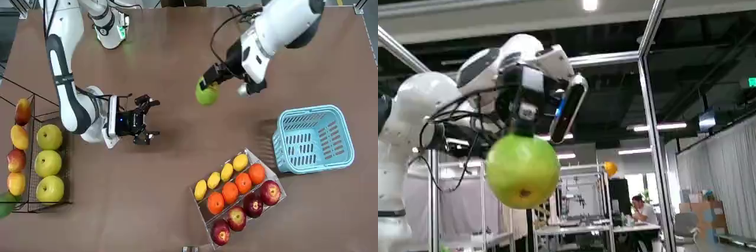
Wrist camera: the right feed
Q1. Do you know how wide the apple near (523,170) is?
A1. 9.0 centimetres

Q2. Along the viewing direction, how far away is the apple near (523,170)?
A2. 32.7 centimetres

